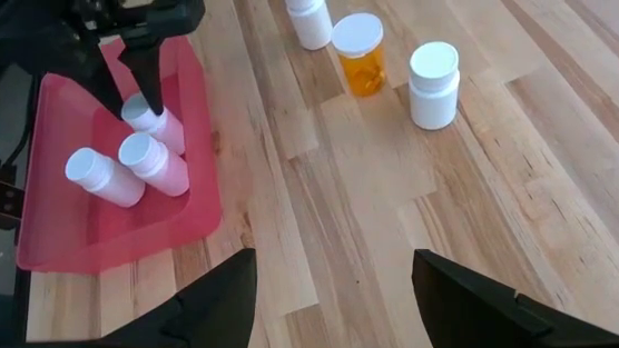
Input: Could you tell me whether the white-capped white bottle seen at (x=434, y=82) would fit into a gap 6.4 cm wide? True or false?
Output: True.
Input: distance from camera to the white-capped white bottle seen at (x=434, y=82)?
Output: Around 0.275 m.
